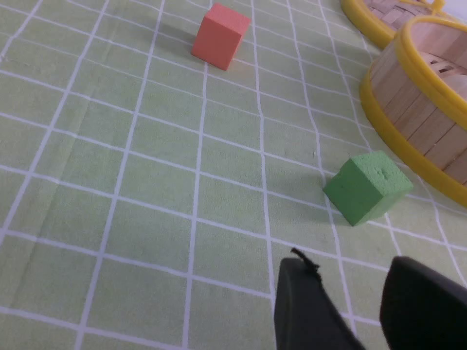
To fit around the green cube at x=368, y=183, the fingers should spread 4.9 cm.
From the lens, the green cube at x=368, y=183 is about 28.3 cm away.
